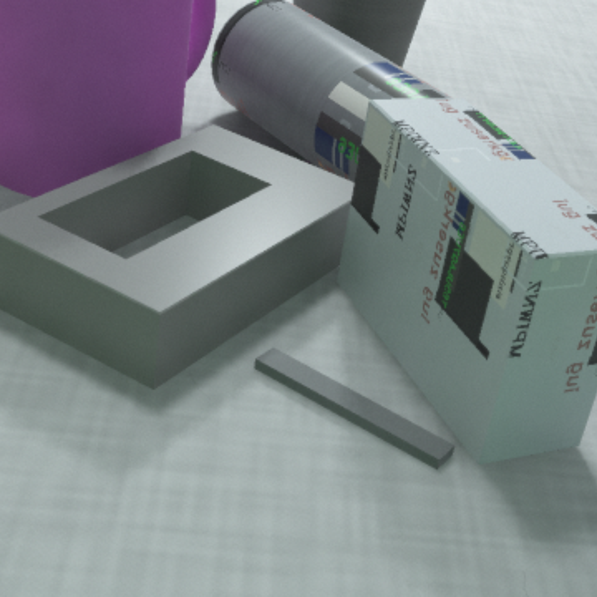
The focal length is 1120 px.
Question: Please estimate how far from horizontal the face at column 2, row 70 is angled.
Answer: 90 degrees

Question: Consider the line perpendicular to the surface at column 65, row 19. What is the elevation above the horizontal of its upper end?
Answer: 0 degrees

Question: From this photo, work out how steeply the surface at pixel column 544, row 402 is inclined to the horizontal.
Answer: 90 degrees

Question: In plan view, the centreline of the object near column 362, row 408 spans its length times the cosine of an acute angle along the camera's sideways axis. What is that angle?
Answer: 37 degrees

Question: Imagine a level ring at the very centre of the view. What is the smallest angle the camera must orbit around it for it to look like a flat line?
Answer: 31 degrees

